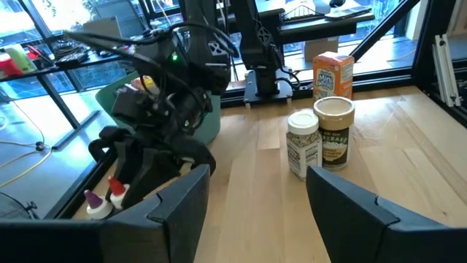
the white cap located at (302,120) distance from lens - 35 cm
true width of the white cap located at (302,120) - 4 cm
